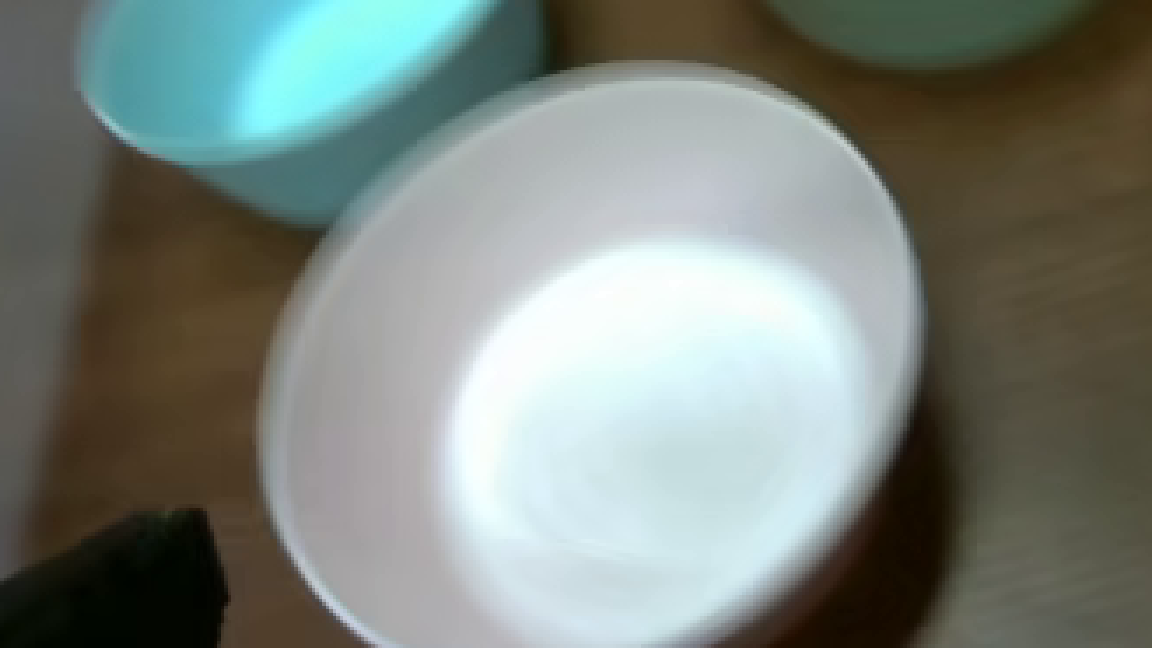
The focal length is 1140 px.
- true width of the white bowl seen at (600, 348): 117 millimetres
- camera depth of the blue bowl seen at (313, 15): 340 millimetres
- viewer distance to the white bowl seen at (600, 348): 246 millimetres
